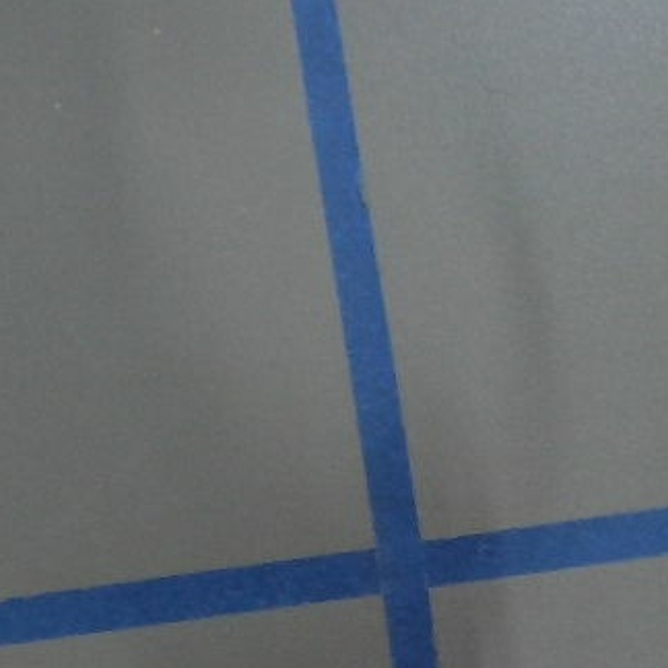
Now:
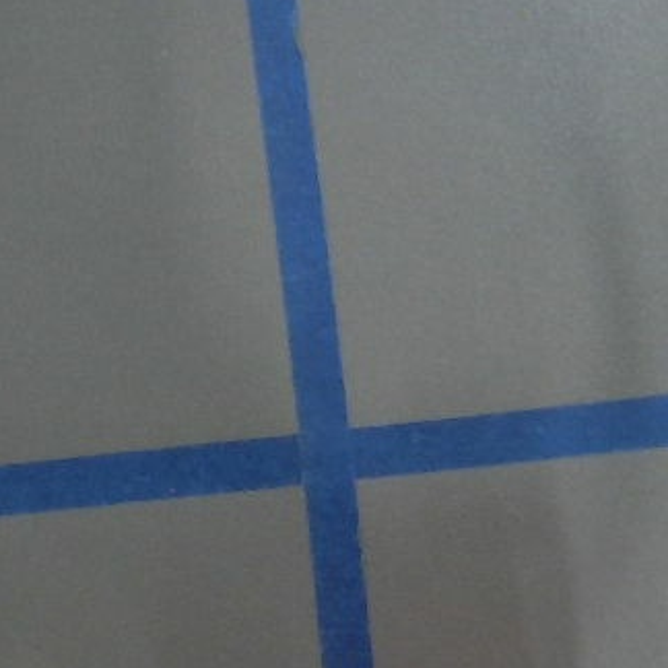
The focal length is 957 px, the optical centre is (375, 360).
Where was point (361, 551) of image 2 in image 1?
[437, 653]
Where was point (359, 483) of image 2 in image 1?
[432, 591]
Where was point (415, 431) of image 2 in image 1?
[481, 542]
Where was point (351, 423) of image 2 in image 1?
[423, 537]
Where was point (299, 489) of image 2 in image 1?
[379, 598]
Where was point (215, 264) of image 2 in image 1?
[295, 396]
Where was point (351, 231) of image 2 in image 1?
[416, 363]
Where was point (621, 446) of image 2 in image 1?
[667, 550]
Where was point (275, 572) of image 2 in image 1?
out of view
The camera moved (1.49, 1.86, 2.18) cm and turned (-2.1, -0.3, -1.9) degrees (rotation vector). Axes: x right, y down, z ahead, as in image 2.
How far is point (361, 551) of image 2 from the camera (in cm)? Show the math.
Same point in image 1: (437, 653)
Lens distortion: small
With the camera's turn undone = (437, 653) rotated by (2.1, 0.3, 1.9) degrees = (432, 617)
Parallax in x = 432 - 361 = 71 px
Pixels from centre = 432 - 375 = 57 px
Depth = (focal length * move right - pixels from centre * move ahead) / parallax = (957 * 1.49 - 57 * 2.18) / 71 = (1425.93 - 124.26) / 71 = 1301.67 / 71 = 18.3 cm
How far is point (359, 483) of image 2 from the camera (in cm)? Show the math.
Same point in image 1: (432, 591)
Lens distortion: small
With the camera's turn undone = (432, 591) rotated by (2.1, 0.3, 1.9) degrees = (429, 556)
Parallax in y = 556 - 483 = 73 px
Pixels from centre = 556 - 360 = 196 px
Depth = (focal length * move down - pixels from centre * move ahead) / parallax = (957 * 1.86 - 196 * 2.18) / 73 = (1780.02 - 427.28) / 73 = 1352.74 / 73 = 18.5 cm
